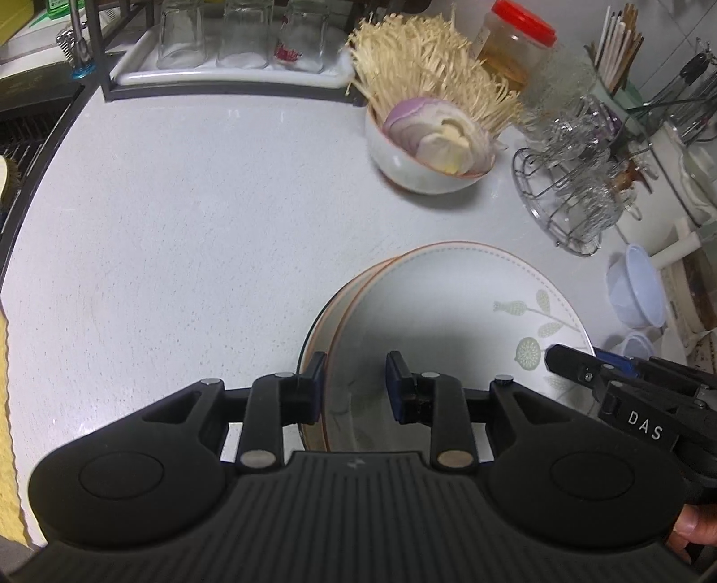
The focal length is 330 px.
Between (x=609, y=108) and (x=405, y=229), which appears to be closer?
(x=405, y=229)

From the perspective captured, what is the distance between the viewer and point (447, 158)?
0.227m

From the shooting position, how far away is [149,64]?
0.912 feet

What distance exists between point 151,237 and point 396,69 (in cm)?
22.6

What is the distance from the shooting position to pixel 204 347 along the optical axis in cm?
19.9

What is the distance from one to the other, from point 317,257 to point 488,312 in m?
0.128

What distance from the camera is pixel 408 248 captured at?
10.88 inches

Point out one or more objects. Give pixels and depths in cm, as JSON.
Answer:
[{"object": "white tray", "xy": [223, 76], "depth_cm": 27.6}, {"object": "speckled white stone worktop", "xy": [179, 224], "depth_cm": 22.6}]

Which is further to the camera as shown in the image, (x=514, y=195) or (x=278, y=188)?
(x=514, y=195)

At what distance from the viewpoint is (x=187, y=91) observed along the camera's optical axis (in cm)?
27.6

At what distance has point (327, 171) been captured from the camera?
0.284 meters

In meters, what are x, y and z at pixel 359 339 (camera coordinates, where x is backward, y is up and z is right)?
(-0.156, -0.026, 0.000)

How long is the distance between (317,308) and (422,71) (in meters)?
0.204

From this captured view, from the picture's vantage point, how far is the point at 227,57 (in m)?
0.300

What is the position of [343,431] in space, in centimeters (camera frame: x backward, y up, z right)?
(-13.8, -6.5, -0.7)

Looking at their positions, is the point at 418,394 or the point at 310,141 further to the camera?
the point at 310,141

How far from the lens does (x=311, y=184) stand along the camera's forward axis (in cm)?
27.4

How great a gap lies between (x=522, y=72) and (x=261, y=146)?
1.132 ft
